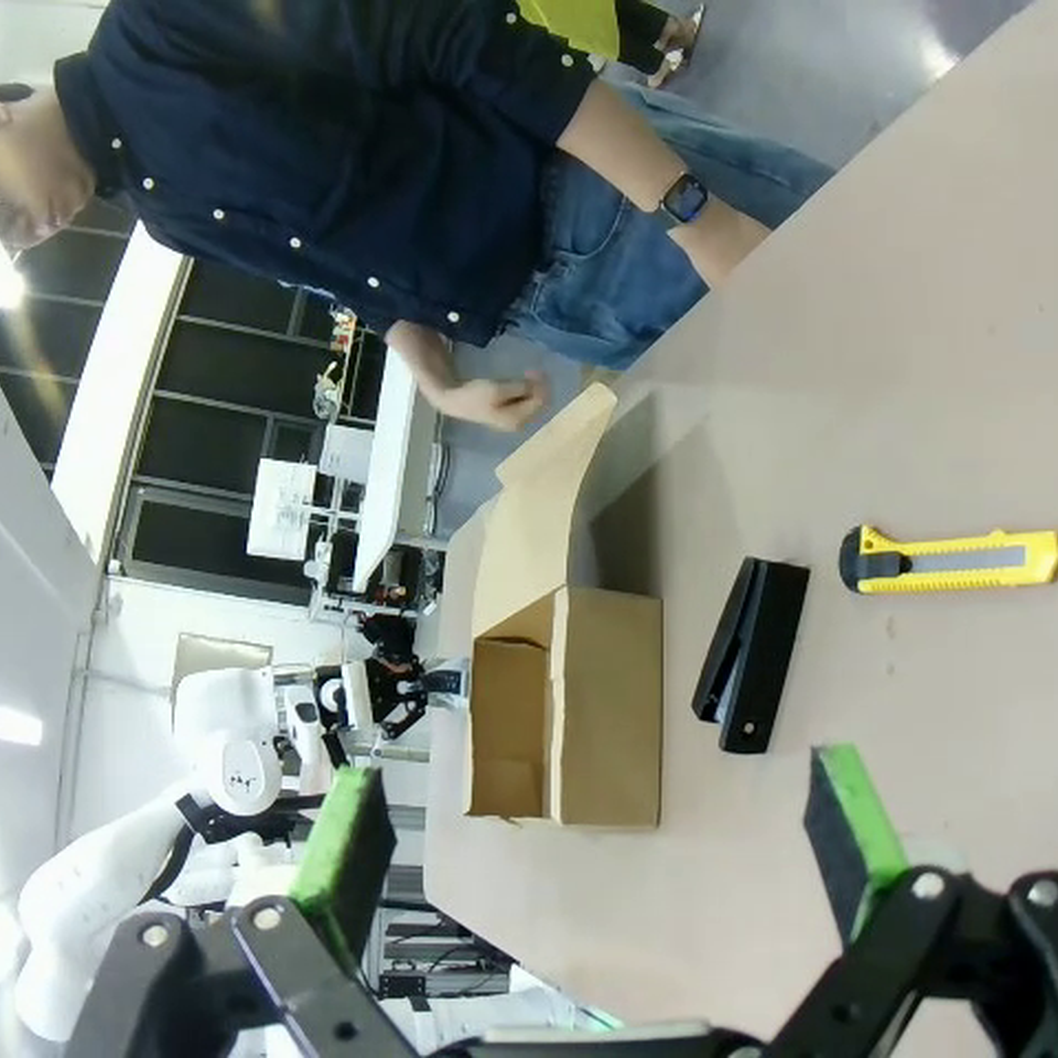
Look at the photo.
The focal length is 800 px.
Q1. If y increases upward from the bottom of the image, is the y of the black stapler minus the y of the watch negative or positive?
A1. negative

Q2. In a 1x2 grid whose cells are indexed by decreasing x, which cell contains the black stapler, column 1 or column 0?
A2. column 0

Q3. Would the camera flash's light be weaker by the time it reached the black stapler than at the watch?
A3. no

